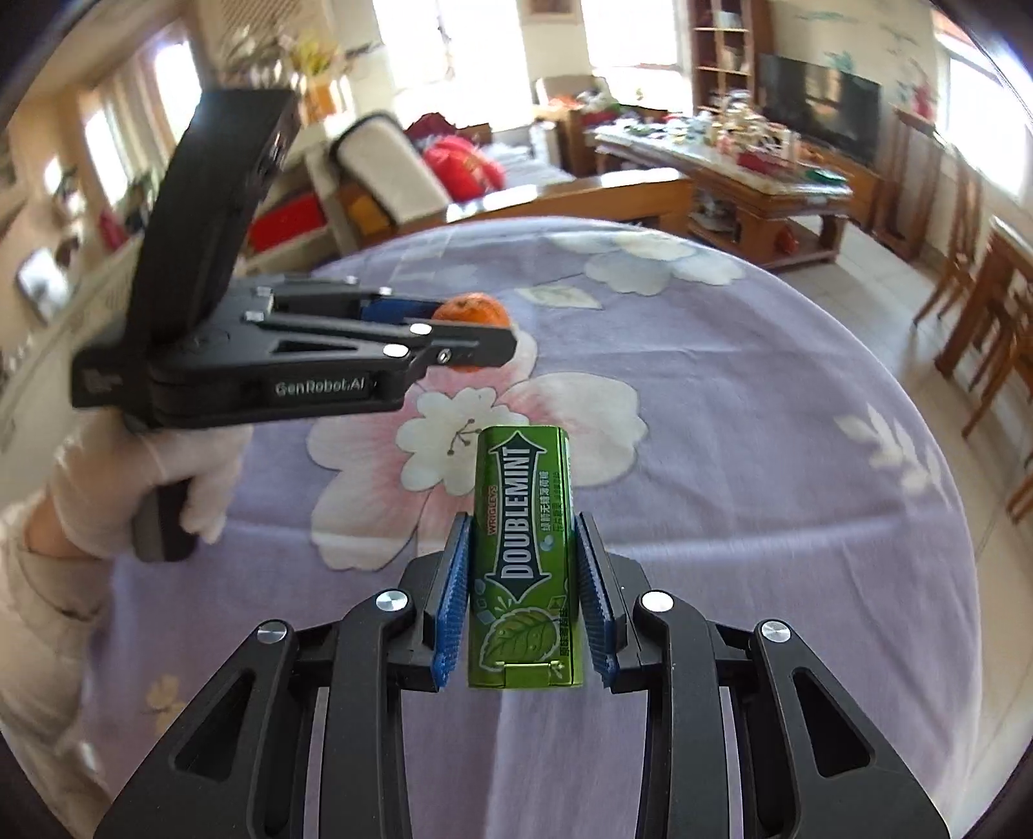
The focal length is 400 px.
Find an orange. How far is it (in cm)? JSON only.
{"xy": [468, 308], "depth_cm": 17.7}
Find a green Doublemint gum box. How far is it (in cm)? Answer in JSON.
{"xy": [522, 555], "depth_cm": 10.8}
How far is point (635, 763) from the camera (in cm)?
9.2
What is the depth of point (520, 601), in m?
0.10
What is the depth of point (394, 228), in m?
0.83
